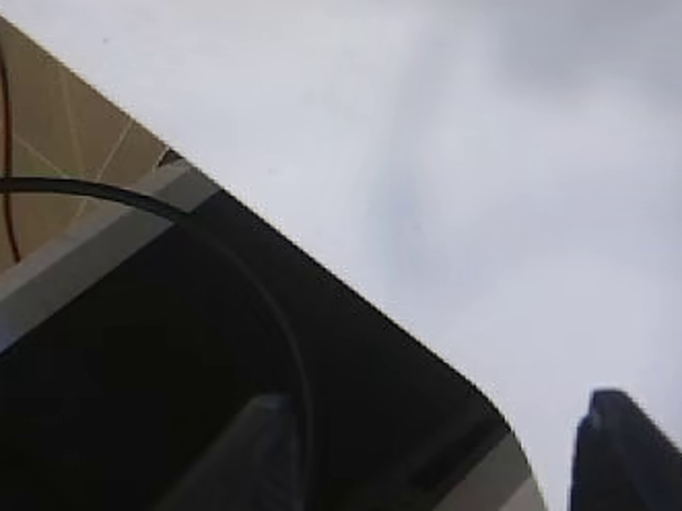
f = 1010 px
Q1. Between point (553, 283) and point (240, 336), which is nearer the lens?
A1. Point (553, 283).

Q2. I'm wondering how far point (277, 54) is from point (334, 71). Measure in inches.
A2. 0.7in.

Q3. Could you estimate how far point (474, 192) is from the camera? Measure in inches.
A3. 10.7in.

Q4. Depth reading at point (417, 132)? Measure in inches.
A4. 10.9in.

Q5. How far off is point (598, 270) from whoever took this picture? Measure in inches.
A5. 10.4in.

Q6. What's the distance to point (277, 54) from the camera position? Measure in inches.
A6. 11.3in.

